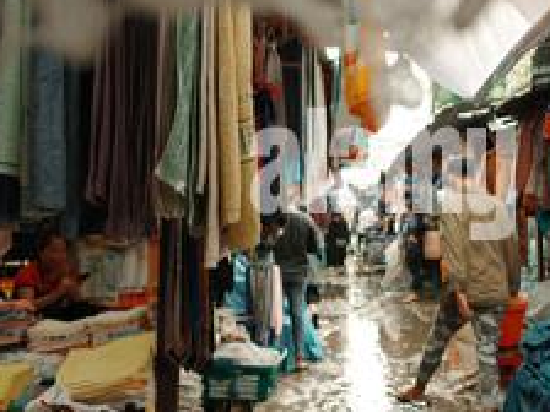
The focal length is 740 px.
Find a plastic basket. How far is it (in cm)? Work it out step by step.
Pixel: (241, 381)
Edge pixels: (205, 383), (278, 378)
Size in pixels = sqrt((278 - 205)^2 + (383 - 378)^2) = 73 px
True size ≈ 43.9 cm
Distance from the camera = focal length * true size / size in pixels = 740 * 43.9 / 73 = 445.0 cm
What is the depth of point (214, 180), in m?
2.147
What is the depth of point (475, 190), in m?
5.262
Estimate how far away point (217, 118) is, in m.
2.158
